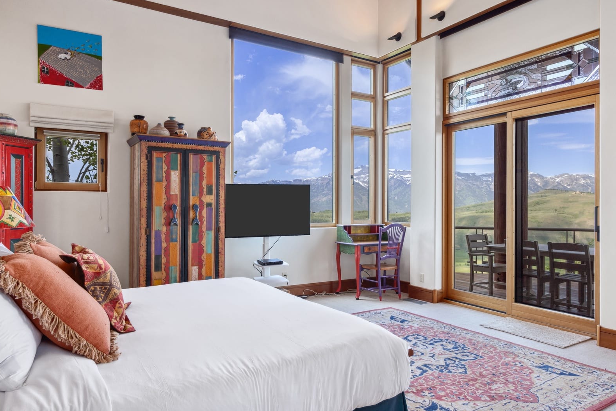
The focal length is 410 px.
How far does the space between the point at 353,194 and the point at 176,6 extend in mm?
3079

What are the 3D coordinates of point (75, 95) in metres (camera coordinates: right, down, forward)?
(-2.16, -1.02, 3.83)

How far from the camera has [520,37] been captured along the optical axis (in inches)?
161

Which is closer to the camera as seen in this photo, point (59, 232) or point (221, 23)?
point (59, 232)

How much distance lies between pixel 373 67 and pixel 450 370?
4326 millimetres

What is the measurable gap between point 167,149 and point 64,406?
9.51ft

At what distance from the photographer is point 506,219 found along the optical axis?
4.26m

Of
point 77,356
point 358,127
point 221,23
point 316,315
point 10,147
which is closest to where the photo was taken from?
point 77,356

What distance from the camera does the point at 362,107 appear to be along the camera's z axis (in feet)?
18.9

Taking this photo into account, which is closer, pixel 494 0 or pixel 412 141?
pixel 494 0

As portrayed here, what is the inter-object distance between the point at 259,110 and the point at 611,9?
3487 mm

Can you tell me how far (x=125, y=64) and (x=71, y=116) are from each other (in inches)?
29.1

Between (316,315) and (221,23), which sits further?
(221,23)

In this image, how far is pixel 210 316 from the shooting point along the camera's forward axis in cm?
205

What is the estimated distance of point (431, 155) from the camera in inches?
193

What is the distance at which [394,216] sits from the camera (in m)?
5.67

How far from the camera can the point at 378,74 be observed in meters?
5.81

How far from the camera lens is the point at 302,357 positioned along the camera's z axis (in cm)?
160

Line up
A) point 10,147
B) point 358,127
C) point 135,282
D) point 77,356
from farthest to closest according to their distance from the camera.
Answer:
point 358,127, point 135,282, point 10,147, point 77,356

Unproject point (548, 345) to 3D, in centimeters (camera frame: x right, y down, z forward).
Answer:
(195, 113, 330)

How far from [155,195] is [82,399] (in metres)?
2.72

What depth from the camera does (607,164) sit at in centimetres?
327

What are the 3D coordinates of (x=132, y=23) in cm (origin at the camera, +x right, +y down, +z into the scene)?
(-175, -182, 410)
